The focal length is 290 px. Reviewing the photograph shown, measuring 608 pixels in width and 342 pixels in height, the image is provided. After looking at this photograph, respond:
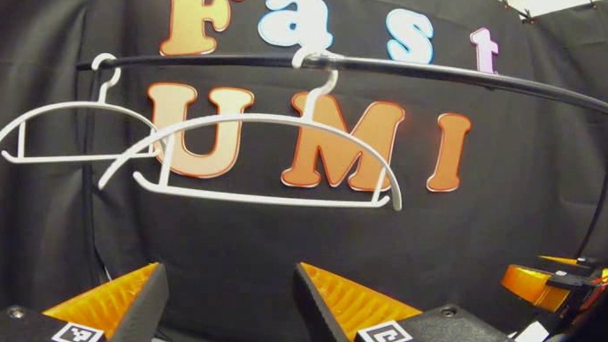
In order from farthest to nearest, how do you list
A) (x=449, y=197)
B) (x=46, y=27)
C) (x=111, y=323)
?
1. (x=449, y=197)
2. (x=46, y=27)
3. (x=111, y=323)

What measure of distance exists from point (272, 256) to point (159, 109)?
0.627 m

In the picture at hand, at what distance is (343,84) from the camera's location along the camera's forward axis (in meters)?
0.765

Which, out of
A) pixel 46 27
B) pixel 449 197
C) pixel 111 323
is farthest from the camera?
pixel 449 197

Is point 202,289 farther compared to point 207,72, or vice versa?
point 202,289

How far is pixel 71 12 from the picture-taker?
1.741 ft

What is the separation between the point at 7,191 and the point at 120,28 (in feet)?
2.178

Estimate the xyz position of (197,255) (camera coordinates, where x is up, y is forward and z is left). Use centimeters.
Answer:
(-33.0, 85.3, 33.1)

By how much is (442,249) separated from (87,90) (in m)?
1.336

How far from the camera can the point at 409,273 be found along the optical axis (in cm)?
91.5

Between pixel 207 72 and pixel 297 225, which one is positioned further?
pixel 297 225

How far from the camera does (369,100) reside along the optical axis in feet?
2.562

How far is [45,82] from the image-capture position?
51.8 centimetres

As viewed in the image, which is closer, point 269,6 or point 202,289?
point 269,6

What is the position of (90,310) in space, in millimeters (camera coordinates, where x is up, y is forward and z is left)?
(-72, 80, 81)

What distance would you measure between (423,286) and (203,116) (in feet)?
3.377

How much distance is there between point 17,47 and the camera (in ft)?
1.205

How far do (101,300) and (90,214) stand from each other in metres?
0.874

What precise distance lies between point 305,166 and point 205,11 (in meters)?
0.599

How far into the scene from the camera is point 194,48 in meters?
0.686

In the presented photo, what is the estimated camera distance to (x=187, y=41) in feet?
2.224

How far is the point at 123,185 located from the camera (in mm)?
794

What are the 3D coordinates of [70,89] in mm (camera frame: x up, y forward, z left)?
(267, 612, 705)
